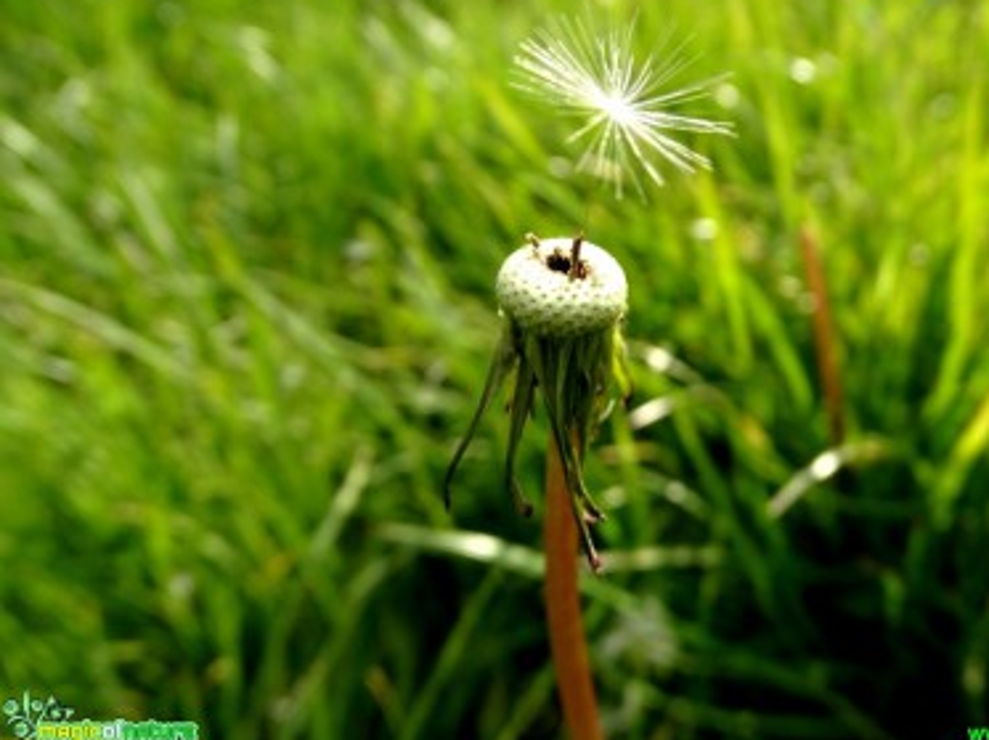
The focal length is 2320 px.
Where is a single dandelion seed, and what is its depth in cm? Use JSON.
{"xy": [616, 102], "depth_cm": 15.0}
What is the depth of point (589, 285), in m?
0.130
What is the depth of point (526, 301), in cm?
12.9
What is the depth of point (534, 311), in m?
0.129
